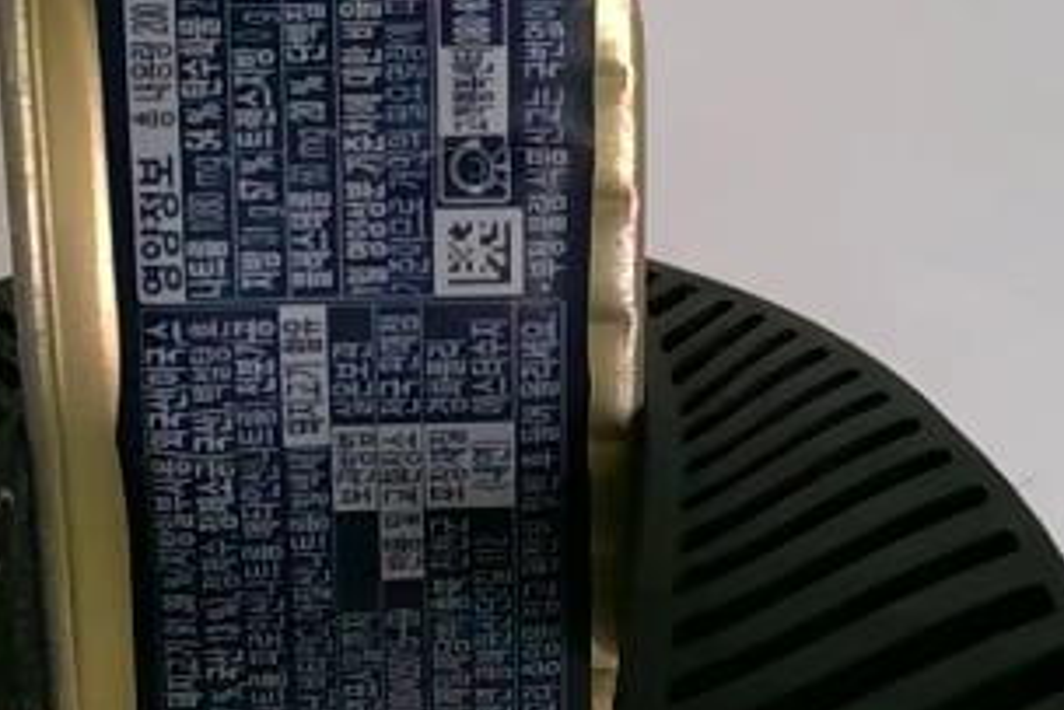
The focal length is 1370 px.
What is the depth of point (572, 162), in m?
0.104
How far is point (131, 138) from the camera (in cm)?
10.1
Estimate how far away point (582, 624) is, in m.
0.110
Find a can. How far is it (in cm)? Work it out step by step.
Pixel: (320, 64)
Endpoints: (22, 345), (640, 305)
Apparent size = √((640 − 22)² + (345 − 305)²) = 619 px
Physical size ≈ 4.7 cm
Depth = focal length × physical size ÷ apparent size = 1370 × 4.7 ÷ 619 = 10.4 cm
